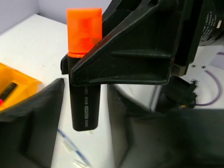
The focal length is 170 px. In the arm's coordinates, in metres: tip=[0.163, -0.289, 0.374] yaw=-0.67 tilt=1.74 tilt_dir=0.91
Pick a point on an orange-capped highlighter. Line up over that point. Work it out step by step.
Orange-capped highlighter: at (83, 107)
Going straight down, the gripper lands at: (84, 83)
Offset right in the image ≈ 0.000 m
Offset up in the image ≈ -0.014 m
Image right, in the arm's axes = (cos(yaw), sin(yaw)) = (cos(-0.67), sin(-0.67)) = (0.784, -0.621)
Image up, in the arm's axes = (-sin(yaw), cos(yaw)) = (0.621, 0.784)
Move = offset right × image right + offset up × image up = 0.000 × (0.784, -0.621) + (-0.014) × (0.621, 0.784) = (-0.009, -0.011) m
Target = tip + move = (0.163, -0.289) + (-0.009, -0.011) = (0.154, -0.300) m
Length of the move = √((-0.009)² + (-0.011)²) = 0.014 m
Lined up before the move (within 0.02 m)? 0.014 < 0.02, so yes
